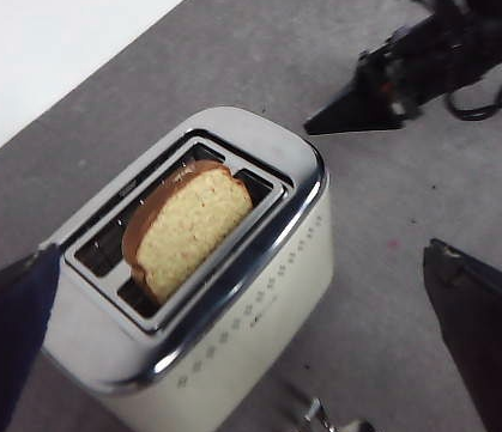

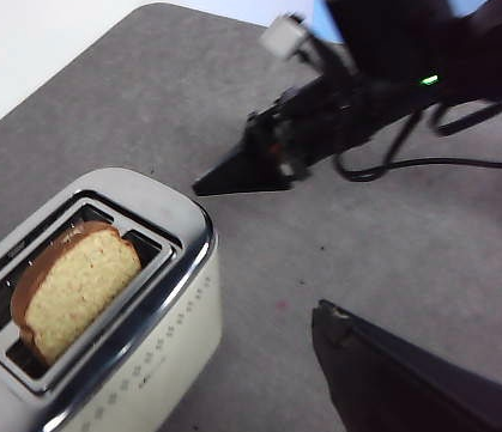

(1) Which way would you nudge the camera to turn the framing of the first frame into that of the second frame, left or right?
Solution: right
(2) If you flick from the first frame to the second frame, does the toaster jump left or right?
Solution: left
